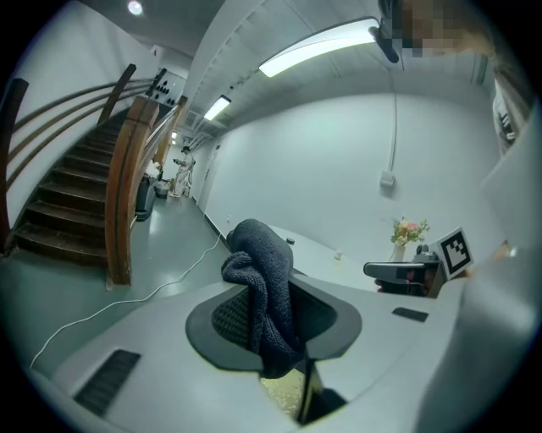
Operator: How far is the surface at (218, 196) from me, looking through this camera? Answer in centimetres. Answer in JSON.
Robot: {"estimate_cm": 226.0}
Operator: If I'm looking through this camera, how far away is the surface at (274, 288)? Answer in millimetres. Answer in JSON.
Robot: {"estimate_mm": 89}
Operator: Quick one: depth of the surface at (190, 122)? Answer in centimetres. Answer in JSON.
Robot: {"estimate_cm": 267.5}
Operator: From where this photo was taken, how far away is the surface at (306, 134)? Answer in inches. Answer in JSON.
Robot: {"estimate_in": 43.0}
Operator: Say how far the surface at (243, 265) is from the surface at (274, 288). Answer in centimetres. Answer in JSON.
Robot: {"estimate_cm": 3.0}
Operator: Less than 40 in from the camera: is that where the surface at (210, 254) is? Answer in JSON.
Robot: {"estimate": false}
